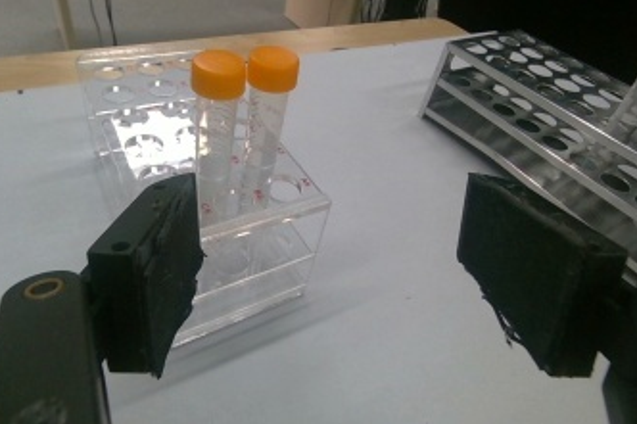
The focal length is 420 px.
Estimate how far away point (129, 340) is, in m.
0.07
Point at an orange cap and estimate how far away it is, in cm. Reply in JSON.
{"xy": [271, 60], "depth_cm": 16.4}
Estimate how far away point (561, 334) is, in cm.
7.2
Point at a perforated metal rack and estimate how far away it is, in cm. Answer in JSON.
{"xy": [551, 104], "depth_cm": 28.6}
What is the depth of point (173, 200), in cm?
8.7
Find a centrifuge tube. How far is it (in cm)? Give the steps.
Position in the image: (217, 66)
Endpoints: (218, 50), (218, 219)
Apparent span = 219 - 50 = 169 px
Physical span ≈ 6.6 cm
Depth = focal length * physical span / apparent span = 420 * 6.6 / 169 = 16.4 cm
